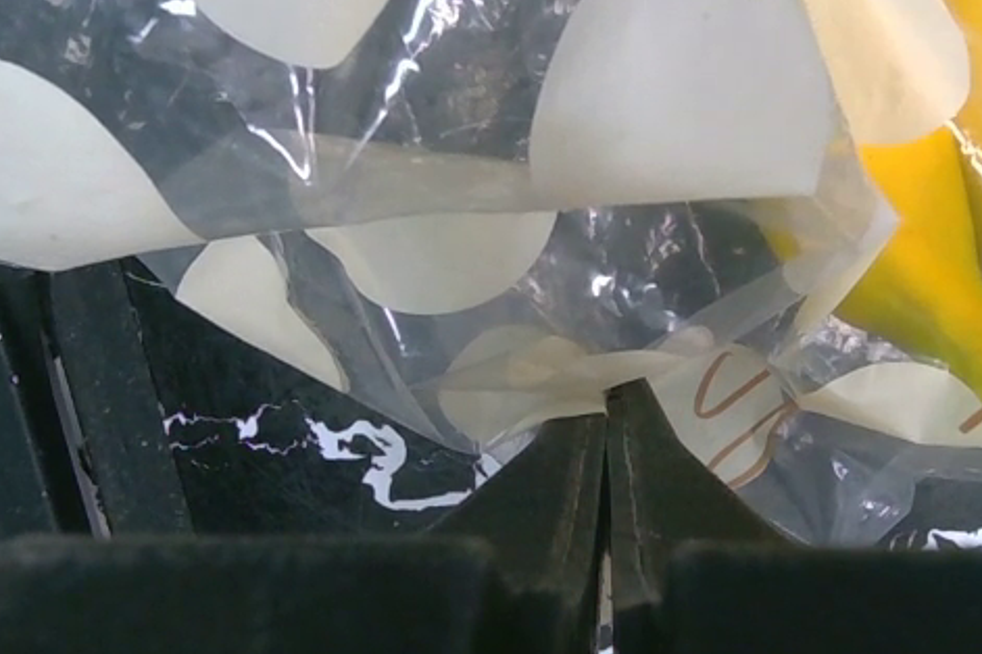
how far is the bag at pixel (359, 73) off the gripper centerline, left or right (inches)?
left 0.7

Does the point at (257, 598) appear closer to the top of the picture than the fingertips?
no

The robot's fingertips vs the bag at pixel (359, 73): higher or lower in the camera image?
lower

